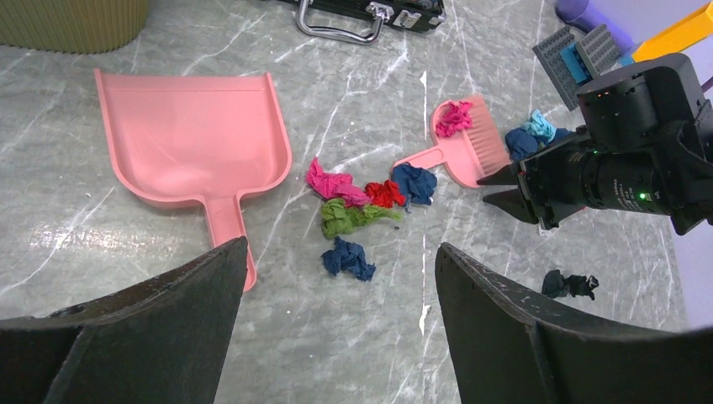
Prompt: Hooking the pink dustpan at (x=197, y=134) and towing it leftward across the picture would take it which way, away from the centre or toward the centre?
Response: away from the centre

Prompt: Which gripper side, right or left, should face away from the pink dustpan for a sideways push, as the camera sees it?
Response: right

